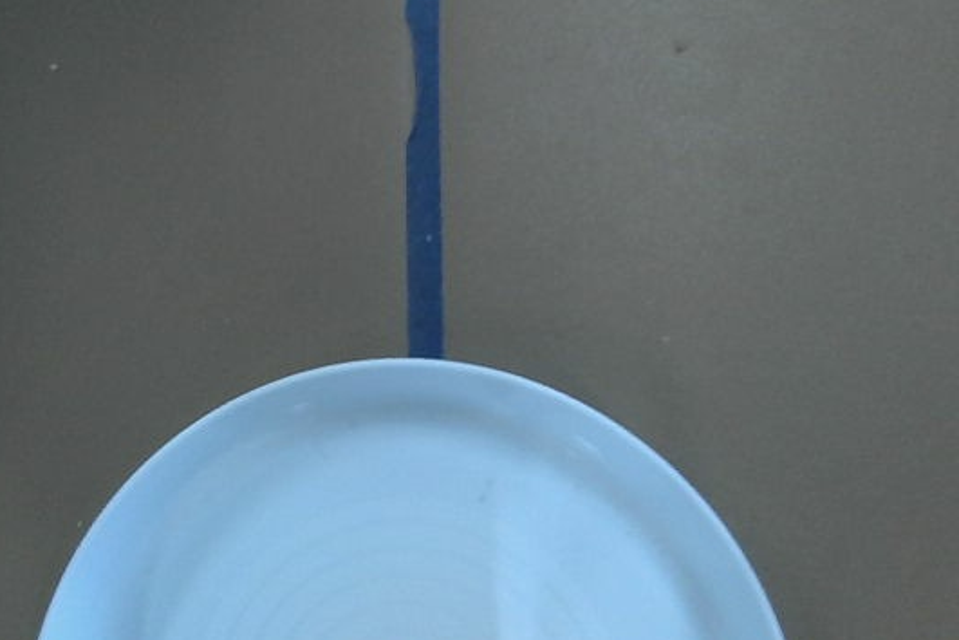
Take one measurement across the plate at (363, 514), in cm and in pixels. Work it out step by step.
Real span ≈ 17.1 cm
Opposite edges: (67, 570), (752, 570)
Apparent span = 752 − 67 = 685 px
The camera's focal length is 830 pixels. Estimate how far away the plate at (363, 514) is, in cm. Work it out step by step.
Distance = focal length × real span / apparent span = 830 × 17.1 / 685 = 20.7 cm
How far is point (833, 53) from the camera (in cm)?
23.7
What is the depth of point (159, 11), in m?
0.249
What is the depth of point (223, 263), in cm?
23.7
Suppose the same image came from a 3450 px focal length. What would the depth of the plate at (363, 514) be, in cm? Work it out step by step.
Distance = focal length × real span / apparent span = 3450 × 17.1 / 685 = 86.1 cm
